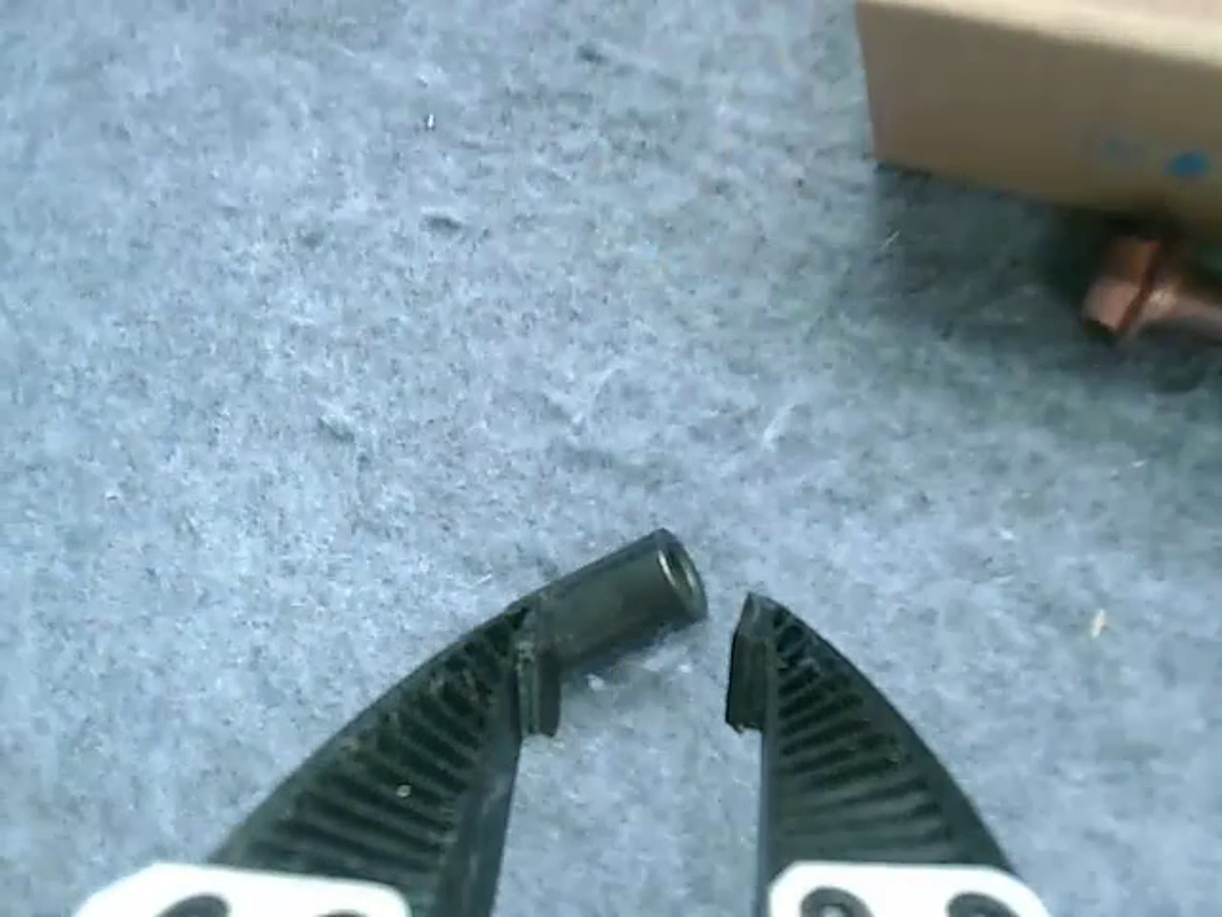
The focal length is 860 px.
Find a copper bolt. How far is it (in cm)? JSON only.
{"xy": [1148, 285], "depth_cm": 12.9}
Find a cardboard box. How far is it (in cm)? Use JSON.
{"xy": [1079, 104], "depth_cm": 11.3}
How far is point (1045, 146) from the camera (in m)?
0.128
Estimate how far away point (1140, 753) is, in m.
0.136
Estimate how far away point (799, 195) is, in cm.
16.3
